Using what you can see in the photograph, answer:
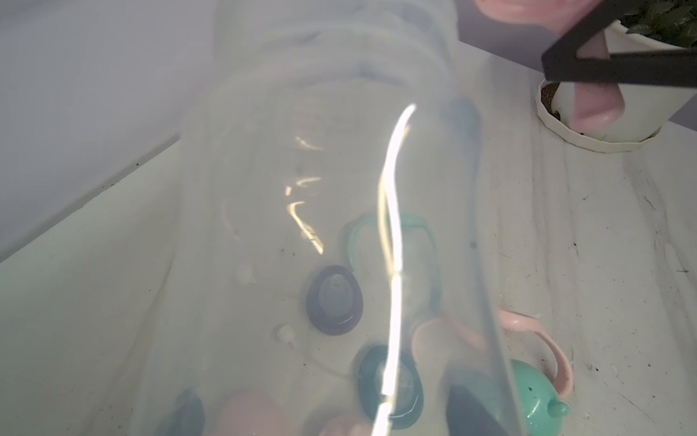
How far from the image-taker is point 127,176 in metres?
0.45

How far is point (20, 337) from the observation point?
1.072ft

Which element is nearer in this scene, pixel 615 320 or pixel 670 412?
pixel 670 412

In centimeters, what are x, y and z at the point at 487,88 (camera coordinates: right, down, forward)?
(23.5, -20.5, 55.6)

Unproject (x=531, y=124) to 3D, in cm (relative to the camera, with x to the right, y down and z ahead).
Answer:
(28.0, -13.5, 50.8)

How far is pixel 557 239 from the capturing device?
0.40 metres

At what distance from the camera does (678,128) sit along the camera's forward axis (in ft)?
1.65

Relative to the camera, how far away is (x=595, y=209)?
0.42 metres

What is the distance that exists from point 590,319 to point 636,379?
0.06 metres

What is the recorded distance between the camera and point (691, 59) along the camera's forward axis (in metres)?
0.14

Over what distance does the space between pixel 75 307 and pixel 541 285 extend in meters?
0.53

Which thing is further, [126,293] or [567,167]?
[567,167]

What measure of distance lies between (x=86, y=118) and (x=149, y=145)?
9.2 centimetres

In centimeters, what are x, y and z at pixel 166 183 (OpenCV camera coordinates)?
(-26.2, -4.6, 44.1)

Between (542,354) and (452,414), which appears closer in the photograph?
(452,414)

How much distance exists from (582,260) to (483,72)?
35.0cm

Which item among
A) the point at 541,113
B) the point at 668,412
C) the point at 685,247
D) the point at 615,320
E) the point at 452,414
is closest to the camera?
the point at 452,414

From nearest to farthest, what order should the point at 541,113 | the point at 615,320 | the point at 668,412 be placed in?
the point at 668,412 → the point at 615,320 → the point at 541,113

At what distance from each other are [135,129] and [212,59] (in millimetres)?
159

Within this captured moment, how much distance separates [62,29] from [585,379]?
0.65m

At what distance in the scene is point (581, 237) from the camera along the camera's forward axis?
401 mm

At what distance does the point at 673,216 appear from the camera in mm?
417

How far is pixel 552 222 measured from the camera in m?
0.41
